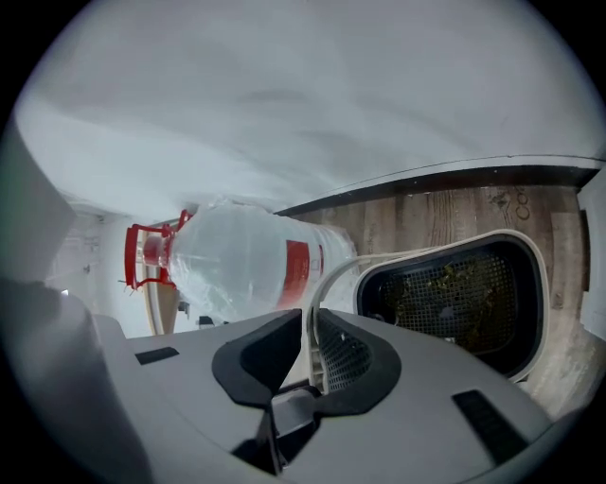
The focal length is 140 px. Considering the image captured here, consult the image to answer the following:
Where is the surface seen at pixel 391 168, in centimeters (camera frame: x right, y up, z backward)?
(17.4, 14.4, -24.8)

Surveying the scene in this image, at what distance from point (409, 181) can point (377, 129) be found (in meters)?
0.163

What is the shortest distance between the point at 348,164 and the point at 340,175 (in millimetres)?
47

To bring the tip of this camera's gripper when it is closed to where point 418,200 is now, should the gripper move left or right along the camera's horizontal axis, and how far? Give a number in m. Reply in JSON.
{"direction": "right", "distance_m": 0.284}

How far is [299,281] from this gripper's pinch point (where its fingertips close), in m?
0.202

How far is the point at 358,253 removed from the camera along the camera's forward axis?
1.424ft

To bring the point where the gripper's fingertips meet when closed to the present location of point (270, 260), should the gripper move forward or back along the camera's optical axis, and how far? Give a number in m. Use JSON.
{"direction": "forward", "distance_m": 0.165}

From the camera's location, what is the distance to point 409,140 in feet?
0.545

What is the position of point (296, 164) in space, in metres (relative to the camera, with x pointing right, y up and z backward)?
(-0.020, 0.171, -0.306)

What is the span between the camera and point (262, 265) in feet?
0.863

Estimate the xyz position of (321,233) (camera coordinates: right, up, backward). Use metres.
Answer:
(0.042, 0.014, -0.379)

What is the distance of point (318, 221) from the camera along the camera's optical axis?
0.582 m

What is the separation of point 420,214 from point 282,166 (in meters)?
0.354

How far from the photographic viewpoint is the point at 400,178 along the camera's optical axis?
26.5 centimetres

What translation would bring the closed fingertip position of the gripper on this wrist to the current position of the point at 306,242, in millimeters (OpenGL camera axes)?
(9, 46, -223)

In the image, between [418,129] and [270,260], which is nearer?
[418,129]

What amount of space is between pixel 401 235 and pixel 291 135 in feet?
1.119

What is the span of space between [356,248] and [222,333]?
43.1cm

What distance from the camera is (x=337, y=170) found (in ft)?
0.998

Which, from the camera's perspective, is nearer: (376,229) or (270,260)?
(270,260)

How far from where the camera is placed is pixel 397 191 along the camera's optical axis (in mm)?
314

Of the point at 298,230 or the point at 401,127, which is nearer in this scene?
the point at 401,127

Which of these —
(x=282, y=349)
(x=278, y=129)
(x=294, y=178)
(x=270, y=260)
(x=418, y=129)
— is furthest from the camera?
(x=294, y=178)

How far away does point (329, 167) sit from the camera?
0.982 ft

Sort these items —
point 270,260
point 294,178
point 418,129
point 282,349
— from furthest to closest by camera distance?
point 294,178 > point 270,260 > point 418,129 > point 282,349

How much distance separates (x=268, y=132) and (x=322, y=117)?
3.90 inches

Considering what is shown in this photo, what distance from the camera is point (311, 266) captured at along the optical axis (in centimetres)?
32.2
